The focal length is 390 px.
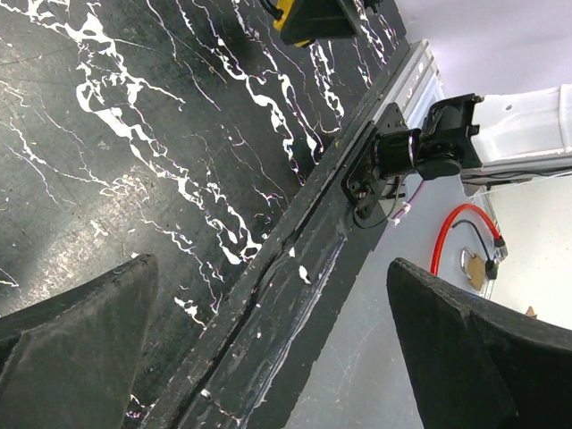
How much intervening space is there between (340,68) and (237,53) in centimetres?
18.1

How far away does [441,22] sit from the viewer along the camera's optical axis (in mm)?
679

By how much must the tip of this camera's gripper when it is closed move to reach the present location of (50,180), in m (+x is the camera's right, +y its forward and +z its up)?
(-0.157, 0.113, 0.042)

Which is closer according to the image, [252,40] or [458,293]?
[458,293]

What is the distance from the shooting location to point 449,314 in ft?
0.321

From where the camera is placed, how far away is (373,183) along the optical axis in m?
0.548

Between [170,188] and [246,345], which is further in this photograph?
[246,345]

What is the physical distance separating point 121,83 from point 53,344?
27.1 cm

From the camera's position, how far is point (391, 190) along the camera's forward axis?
0.590 meters

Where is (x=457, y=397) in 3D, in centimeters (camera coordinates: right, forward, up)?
(4.1, 9.3, -4.4)

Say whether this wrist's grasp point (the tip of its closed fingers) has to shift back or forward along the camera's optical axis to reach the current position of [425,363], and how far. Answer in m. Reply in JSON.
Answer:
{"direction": "back", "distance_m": 0.037}

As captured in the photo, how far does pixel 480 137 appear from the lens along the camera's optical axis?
441mm

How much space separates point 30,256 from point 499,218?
3210 millimetres

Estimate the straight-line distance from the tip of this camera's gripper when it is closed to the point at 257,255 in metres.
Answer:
0.253

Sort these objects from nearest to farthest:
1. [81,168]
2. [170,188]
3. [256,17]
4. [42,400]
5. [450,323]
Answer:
[42,400]
[450,323]
[81,168]
[170,188]
[256,17]

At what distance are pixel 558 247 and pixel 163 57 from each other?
2913 mm

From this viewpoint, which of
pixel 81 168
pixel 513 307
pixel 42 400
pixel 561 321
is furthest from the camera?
pixel 513 307

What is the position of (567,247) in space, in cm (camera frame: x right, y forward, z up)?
(180.7, 249.7, -21.0)

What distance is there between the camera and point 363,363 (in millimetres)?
525

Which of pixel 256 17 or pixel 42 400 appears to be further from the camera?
pixel 256 17

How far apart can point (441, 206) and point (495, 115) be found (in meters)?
0.317

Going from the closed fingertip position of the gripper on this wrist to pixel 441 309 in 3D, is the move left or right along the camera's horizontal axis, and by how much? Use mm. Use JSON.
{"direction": "right", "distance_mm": 47}

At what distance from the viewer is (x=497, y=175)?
800 millimetres

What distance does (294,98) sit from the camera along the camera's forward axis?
44.9 centimetres

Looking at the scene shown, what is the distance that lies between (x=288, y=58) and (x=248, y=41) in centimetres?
5.9

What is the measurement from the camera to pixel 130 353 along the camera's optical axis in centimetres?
12.1

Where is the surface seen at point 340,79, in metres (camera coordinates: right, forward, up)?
(0.072, 0.517, 0.180)
